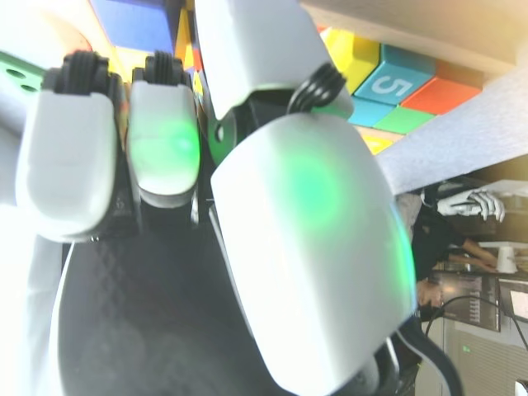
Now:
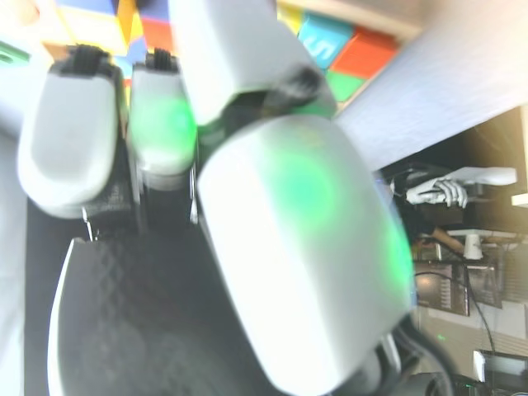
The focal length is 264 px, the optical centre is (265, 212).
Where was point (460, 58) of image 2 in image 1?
out of view
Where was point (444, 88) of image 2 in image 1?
[511, 115]
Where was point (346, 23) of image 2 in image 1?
[428, 59]
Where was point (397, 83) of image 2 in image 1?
[459, 110]
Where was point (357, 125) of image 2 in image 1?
[405, 148]
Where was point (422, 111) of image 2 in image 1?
[481, 137]
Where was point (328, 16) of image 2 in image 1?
[409, 52]
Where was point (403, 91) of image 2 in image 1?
[464, 118]
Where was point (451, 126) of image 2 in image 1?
[509, 151]
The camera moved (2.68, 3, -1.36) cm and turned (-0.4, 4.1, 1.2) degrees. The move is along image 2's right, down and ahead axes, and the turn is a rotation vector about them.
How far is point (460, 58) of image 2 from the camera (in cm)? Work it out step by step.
Match in image 1: out of view, so can't triangulate
Depth by eye ≈ 21.1 cm
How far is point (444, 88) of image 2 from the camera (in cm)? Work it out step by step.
Match in image 1: (511, 115)
Lens distortion: too large to triangulate
Depth by eye ≈ 25.4 cm
